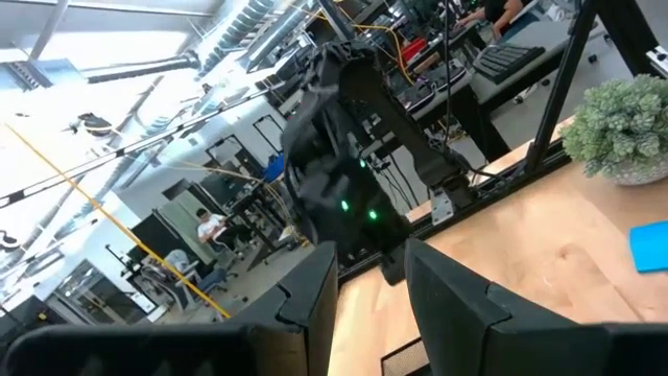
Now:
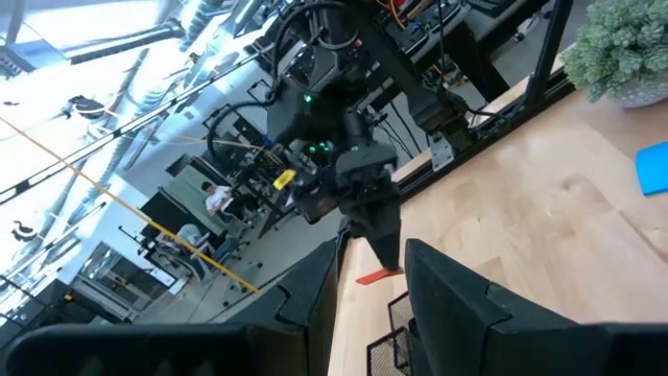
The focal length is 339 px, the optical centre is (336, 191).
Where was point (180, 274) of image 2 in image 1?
[161, 300]
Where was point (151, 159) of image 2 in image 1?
[150, 180]
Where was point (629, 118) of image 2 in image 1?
[624, 195]
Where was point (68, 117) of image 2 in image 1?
[74, 132]
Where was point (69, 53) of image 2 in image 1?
[87, 73]
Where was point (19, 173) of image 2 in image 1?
[16, 183]
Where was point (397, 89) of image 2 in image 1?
[398, 143]
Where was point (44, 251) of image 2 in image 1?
[24, 264]
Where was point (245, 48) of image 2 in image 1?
[256, 84]
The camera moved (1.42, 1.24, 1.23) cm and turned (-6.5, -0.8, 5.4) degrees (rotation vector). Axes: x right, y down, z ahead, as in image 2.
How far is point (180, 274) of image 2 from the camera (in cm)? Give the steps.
Match in image 1: (161, 300)
Lens distortion: small
With the camera's turn undone = (161, 300) rotated by (6.5, 0.8, -5.4) degrees = (181, 273)
Disparity in x = 181 − 180 = 1 px, too small to triangulate
Estimated depth ≈ 468.1 cm
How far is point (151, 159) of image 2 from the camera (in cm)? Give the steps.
Match in image 1: (150, 180)
Lens distortion: small
With the camera's turn undone = (150, 180) rotated by (6.5, 0.8, -5.4) degrees = (153, 159)
Disparity in x = 153 − 151 = 2 px, too small to triangulate
Estimated depth ≈ 492.4 cm
